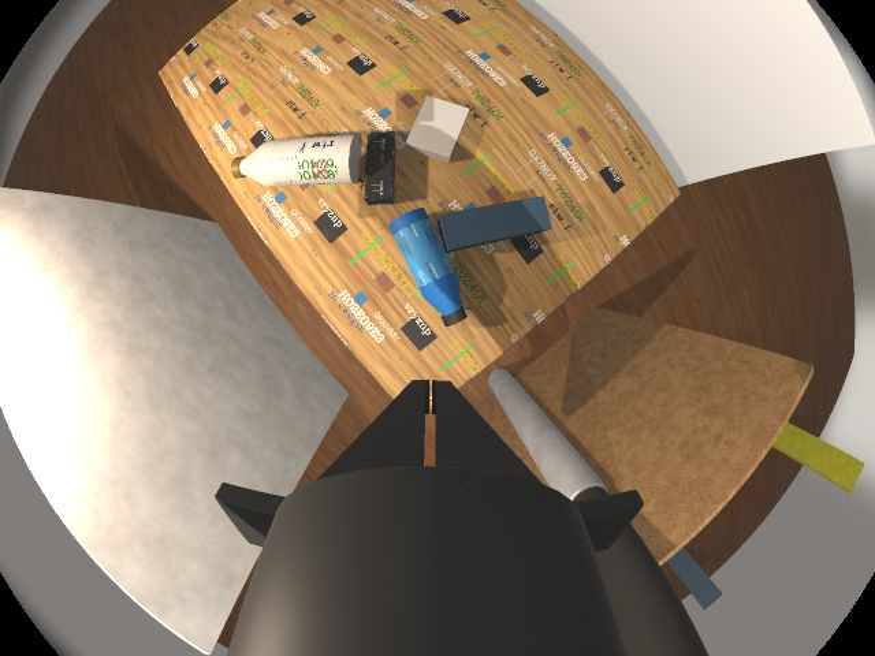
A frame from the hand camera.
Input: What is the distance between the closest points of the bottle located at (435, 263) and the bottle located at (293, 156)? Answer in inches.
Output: 2.8
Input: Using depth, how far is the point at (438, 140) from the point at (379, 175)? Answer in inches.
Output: 3.5
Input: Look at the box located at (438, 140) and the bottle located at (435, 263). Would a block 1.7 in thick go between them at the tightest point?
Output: Yes
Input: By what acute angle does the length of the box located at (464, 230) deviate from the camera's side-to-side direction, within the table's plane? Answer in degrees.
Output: 14
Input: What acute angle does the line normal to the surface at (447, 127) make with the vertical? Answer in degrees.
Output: 0
